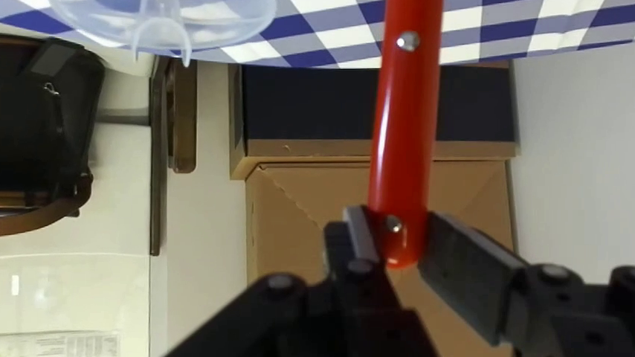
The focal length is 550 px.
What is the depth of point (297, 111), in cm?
105.5
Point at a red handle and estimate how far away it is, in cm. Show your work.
Location: (406, 108)
Endpoints: (376, 109), (436, 115)
Span in the image = sqrt((436 - 376)^2 + (115 - 109)^2) = 60 px
Actual span: about 1.7 cm
Distance = focal length * actual span / span in the image = 550 * 1.7 / 60 = 15.6 cm
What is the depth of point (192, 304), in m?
1.325
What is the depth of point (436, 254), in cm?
15.4
